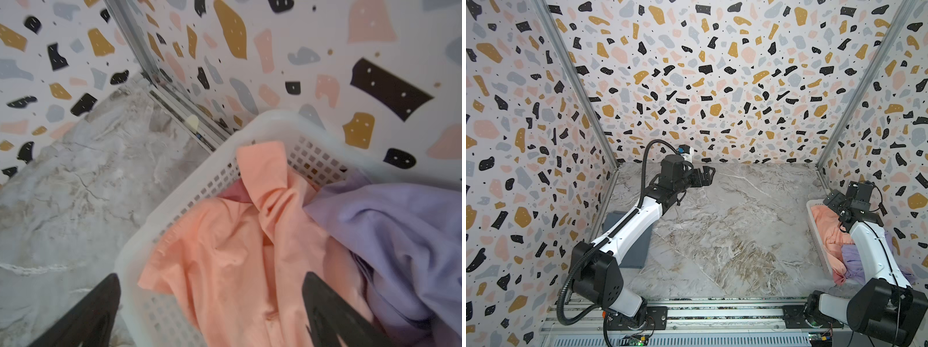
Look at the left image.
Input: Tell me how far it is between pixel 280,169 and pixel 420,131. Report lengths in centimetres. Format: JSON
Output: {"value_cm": 10.5}
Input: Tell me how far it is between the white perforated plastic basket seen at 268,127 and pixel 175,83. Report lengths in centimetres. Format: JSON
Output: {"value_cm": 31.2}
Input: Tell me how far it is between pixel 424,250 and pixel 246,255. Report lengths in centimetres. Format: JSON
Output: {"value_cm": 13.1}
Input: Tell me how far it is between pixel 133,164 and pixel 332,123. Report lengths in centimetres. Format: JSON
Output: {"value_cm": 31.4}
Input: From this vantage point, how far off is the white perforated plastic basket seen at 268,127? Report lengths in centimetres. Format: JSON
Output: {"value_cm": 23.6}
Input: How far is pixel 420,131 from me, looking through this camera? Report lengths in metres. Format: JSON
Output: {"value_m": 0.160}
